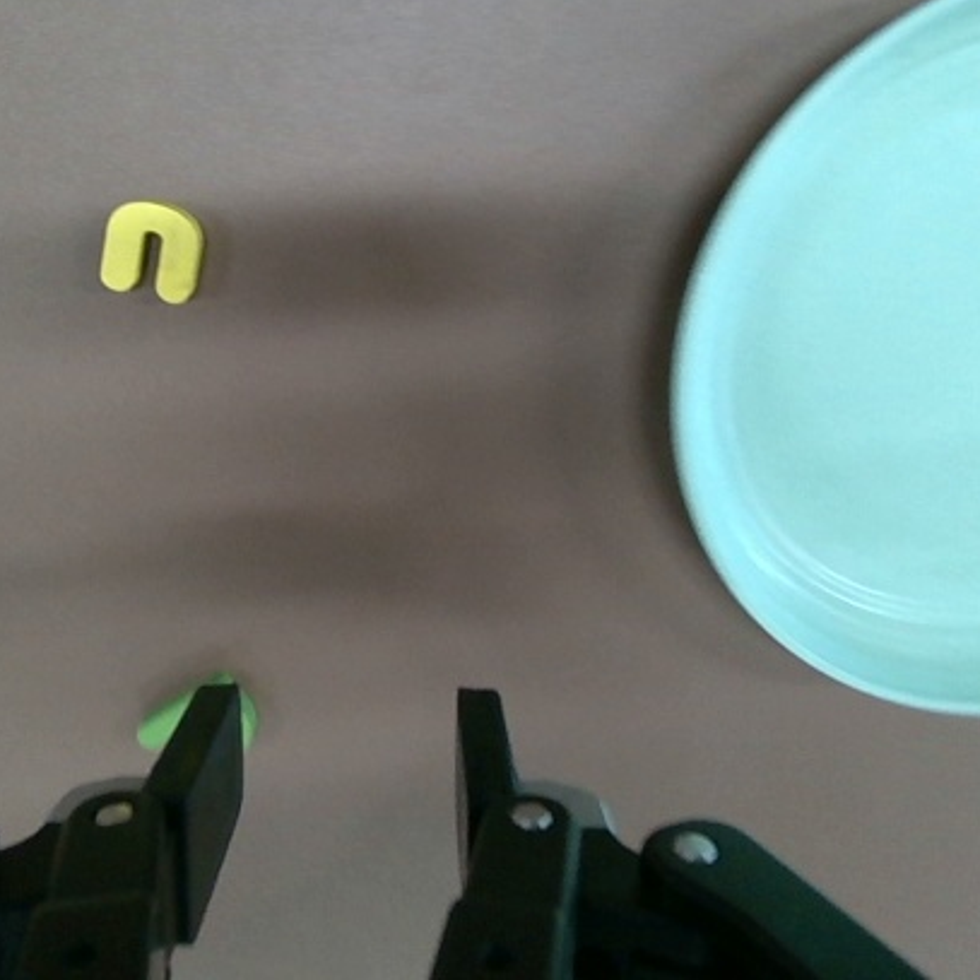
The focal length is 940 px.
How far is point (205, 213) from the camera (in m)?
0.244
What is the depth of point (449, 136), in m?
0.240
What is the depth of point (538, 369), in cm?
25.7
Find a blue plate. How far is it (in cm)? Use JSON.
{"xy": [925, 376], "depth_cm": 25.5}
